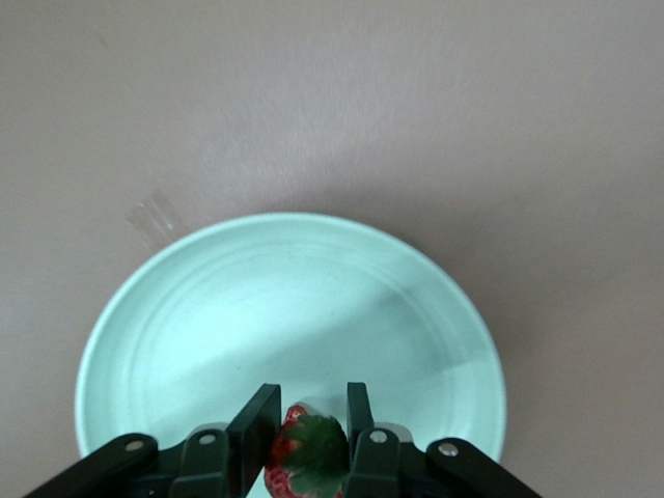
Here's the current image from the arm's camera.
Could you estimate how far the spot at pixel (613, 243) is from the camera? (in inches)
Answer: ~7.9 inches
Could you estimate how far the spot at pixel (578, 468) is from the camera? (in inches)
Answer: ~8.7 inches
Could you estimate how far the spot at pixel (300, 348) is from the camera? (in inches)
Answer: ~7.9 inches
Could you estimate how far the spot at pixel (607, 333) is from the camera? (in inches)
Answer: ~8.2 inches
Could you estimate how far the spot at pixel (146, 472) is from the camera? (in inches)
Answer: ~4.0 inches
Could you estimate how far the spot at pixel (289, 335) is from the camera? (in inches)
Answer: ~7.9 inches
